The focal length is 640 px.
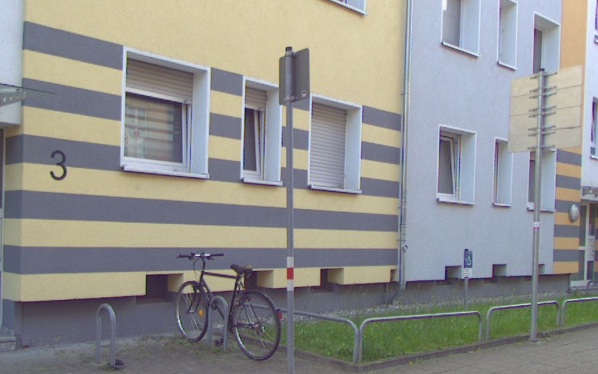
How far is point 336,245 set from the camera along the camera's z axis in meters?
9.94

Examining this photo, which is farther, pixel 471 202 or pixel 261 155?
pixel 471 202

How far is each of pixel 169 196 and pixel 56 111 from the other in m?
1.69

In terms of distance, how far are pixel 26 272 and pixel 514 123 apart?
266 inches

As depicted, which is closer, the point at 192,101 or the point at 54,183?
the point at 54,183

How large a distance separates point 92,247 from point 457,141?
860 centimetres

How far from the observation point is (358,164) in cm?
1051

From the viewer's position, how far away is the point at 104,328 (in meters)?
7.08

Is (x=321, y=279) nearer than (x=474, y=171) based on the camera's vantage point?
Yes

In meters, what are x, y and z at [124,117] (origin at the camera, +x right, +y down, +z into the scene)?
(-2.00, -0.77, 7.18)

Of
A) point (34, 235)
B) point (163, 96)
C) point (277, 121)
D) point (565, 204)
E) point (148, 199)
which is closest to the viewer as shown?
point (34, 235)

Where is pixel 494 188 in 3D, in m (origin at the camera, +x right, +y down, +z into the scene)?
(3.88, 0.05, 13.40)

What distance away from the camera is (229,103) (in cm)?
839

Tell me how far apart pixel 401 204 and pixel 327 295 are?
223 centimetres

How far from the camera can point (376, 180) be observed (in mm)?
10743

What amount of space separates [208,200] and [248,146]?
164cm

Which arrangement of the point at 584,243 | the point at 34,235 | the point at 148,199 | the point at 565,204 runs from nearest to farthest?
the point at 34,235, the point at 148,199, the point at 565,204, the point at 584,243

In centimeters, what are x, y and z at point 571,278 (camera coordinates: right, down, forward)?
(647, 214, 1613)

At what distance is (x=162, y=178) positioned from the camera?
756 cm

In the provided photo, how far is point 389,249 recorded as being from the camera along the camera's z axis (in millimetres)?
10989

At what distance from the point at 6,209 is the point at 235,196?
9.79 ft

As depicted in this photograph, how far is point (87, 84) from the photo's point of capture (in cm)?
685

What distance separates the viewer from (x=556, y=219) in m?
15.2
